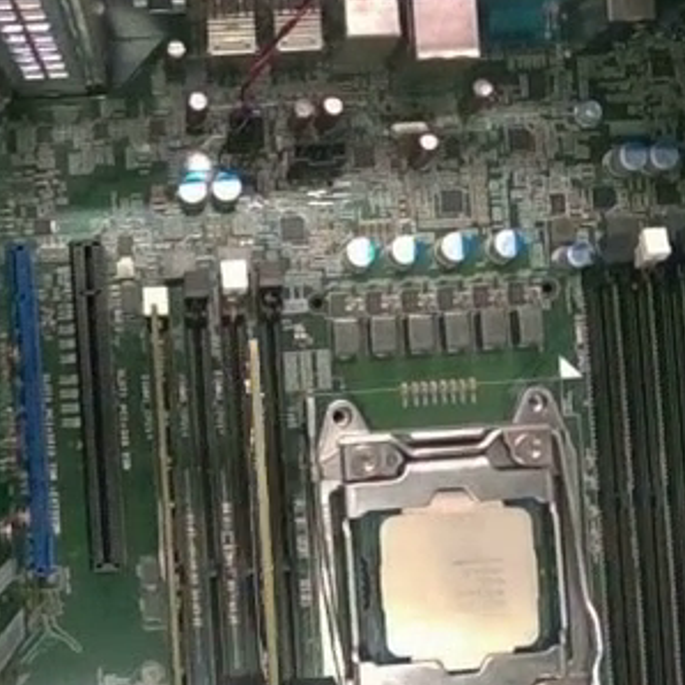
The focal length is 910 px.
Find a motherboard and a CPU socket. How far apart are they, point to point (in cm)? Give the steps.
Motherboard: pixel (109, 437), depth ≈ 25.2 cm
CPU socket: pixel (449, 552), depth ≈ 25.0 cm
Difference in the image plane ≈ 9.9 cm
Depth difference = 25.2 − 25.0 = 0.2 cm
Distance = √(difference in the image plane² + depth difference²) = √(9.9² + 0.2²) = 9.9 cm
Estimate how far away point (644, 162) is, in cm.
25.4
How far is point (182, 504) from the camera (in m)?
0.25
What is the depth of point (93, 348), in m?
0.25
